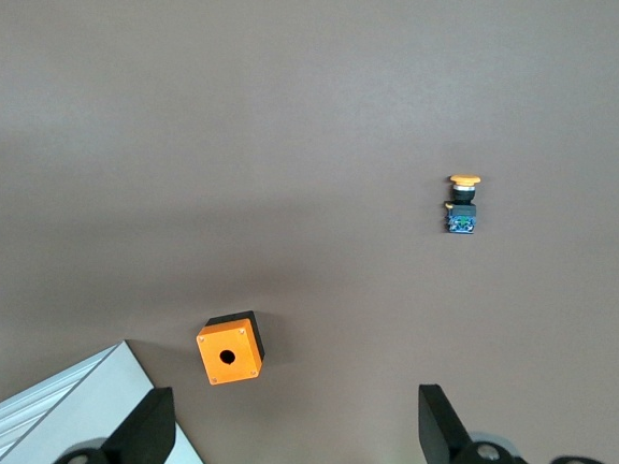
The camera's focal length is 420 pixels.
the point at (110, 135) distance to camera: 23.1 inches.
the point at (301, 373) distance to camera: 25.4 inches.
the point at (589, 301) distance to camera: 23.4 inches.
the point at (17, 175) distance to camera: 23.9 inches.
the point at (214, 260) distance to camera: 24.3 inches.
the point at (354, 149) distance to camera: 22.5 inches.
